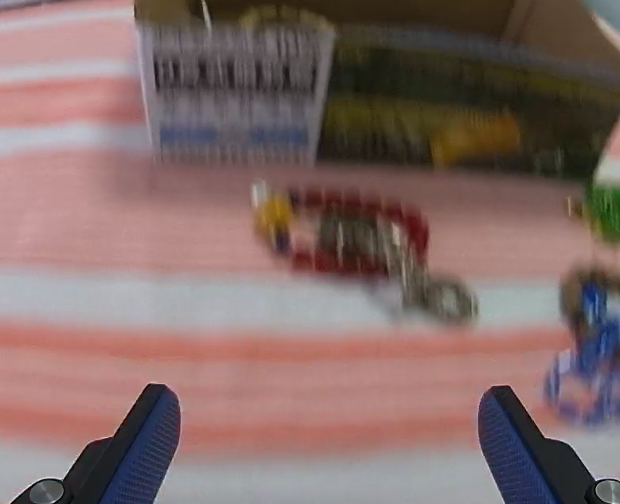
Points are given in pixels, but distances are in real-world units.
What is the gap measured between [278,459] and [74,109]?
244 millimetres

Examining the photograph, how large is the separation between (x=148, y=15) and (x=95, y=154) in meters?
0.081

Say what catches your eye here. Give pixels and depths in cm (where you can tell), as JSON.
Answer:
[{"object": "red bead bracelet", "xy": [355, 231]}, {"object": "pink-and-white striped bedspread", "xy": [13, 294], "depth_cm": 18.6}, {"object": "open cardboard box", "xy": [371, 56], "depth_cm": 21.1}]

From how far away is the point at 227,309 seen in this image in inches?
7.75

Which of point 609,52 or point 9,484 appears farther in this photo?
point 609,52

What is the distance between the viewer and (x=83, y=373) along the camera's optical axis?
169mm

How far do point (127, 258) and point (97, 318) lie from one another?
0.033m

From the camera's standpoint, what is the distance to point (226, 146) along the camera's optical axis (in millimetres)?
247

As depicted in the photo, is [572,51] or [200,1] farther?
[200,1]

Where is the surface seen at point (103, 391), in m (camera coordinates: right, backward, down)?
(-0.077, -0.165, 0.051)

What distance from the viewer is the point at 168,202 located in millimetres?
233

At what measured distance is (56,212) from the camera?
0.724 ft

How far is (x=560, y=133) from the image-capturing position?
0.251m

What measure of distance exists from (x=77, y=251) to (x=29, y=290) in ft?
0.097

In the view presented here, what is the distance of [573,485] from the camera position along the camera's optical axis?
71 mm

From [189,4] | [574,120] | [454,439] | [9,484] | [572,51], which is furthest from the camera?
[189,4]

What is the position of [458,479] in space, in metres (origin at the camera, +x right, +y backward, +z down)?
(0.053, -0.158, 0.082)

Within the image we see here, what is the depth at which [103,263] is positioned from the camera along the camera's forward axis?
0.204m
